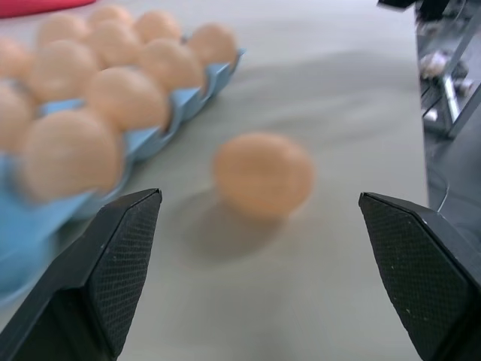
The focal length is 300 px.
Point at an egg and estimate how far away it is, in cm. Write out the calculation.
Pixel: (262, 174)
Opposite edges: (213, 176), (313, 176)
Apparent span = 313 - 213 = 100 px
Actual span ~ 4.9 cm
Distance from the camera = focal length * actual span / apparent span = 300 * 4.9 / 100 = 14.7 cm
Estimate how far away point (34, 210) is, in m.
0.13
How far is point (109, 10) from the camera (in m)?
0.24
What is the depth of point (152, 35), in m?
0.23
